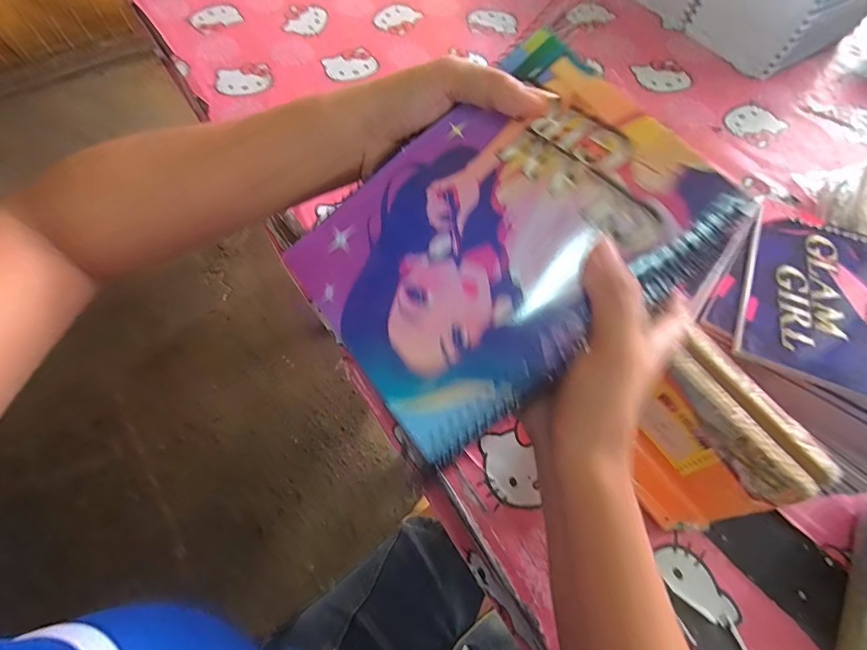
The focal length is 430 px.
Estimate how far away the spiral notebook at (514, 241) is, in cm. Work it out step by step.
Opposite edges: (373, 388), (669, 128)
Physical span: about 21.2 cm
Apparent span = sqrt((669 - 373)^2 + (388 - 128)^2) = 394 px
Depth = focal length * physical span / apparent span = 430 * 21.2 / 394 = 23.1 cm
